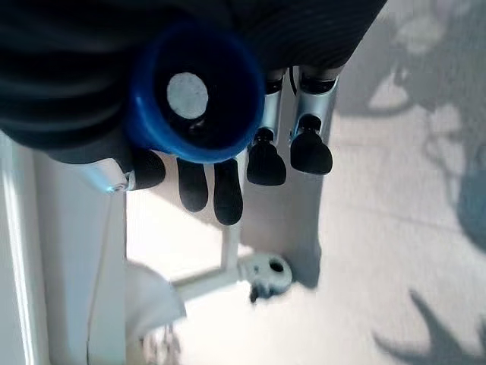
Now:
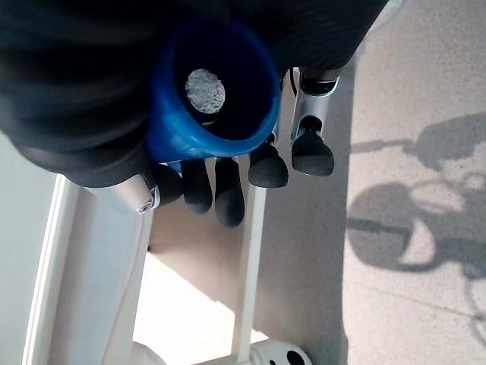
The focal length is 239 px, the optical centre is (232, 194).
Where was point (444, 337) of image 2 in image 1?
[404, 243]
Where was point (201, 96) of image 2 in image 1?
moved
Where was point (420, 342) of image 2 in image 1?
[382, 247]
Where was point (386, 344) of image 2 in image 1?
[353, 249]
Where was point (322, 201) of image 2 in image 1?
hidden
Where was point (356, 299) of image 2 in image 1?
[331, 215]
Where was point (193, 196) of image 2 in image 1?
moved
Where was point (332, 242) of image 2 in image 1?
hidden
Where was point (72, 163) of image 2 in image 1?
on the gripper
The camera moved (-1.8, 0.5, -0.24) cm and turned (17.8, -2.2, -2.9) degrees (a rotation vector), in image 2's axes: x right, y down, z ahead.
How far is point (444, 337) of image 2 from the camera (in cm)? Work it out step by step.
In image 1: (404, 243)
Lens distortion: small
Corrected for the turn = (404, 243) rotated by (-17.8, 2.2, 2.9) degrees = (438, 343)
Parallax in x = 438 - 444 = -6 px, too small to triangulate
Depth by eye ~ 38.7 cm
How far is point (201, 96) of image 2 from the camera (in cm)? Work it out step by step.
In image 1: it moved, so can't triangulate
Depth by eye ~ 7.6 cm
